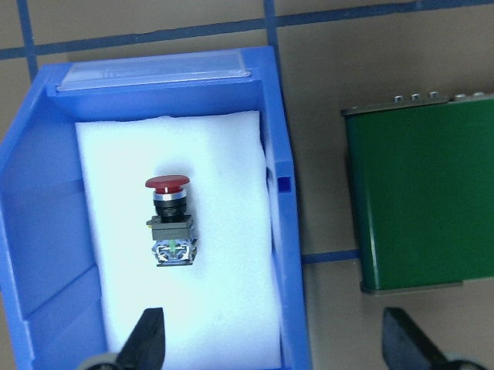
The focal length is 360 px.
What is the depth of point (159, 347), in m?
0.138
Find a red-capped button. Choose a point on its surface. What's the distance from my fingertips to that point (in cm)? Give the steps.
Where the fingertips would meet: pixel (276, 314), depth ~ 16.0 cm
Red-capped button: pixel (168, 184), depth ~ 30.1 cm
Ahead = object depth - fingertip depth = 30.1 - 16.0 = 14.1 cm
Right of the fingertips ~ -8.0 cm
Down from the fingertips ~ -5.9 cm
Total distance = sqrt(ahead**2 + right**2 + down**2) = sqrt(14.1**2 + (-8.0)**2 + (-5.9)**2) = 17.3 cm
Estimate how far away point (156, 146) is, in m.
0.333
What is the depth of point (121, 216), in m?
0.342
